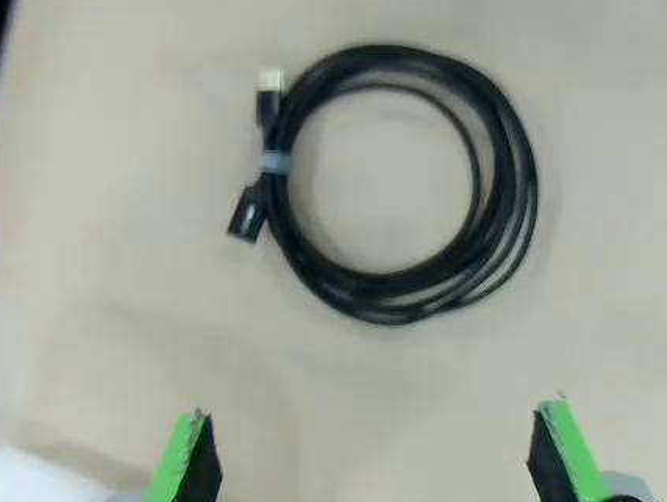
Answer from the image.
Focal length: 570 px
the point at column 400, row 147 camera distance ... 12.5 inches.
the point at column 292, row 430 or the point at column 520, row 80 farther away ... The point at column 292, row 430.
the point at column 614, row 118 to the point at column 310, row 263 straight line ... 7.6 inches.
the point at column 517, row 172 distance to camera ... 11.8 inches.
